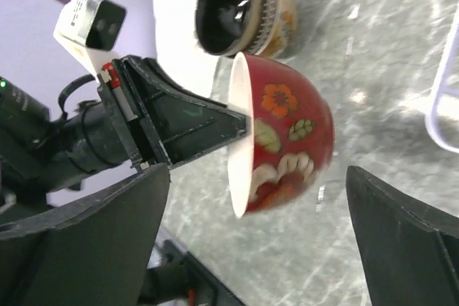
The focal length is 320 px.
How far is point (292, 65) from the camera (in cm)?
43.8
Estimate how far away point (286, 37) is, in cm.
40.5
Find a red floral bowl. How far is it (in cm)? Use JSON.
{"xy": [274, 163], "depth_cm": 18.8}
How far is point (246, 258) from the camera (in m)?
0.480
